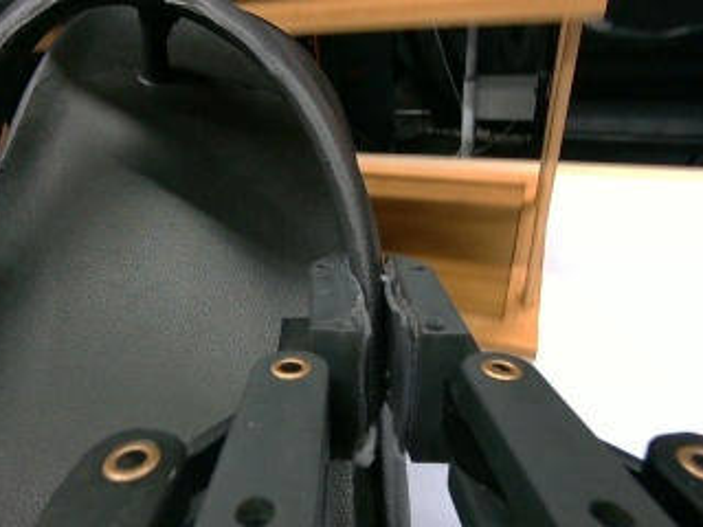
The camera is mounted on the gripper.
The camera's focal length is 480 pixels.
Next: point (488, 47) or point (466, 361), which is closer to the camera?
point (466, 361)
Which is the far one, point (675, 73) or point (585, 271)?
point (675, 73)
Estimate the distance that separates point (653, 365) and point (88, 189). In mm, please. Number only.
292
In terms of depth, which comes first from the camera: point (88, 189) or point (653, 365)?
point (88, 189)
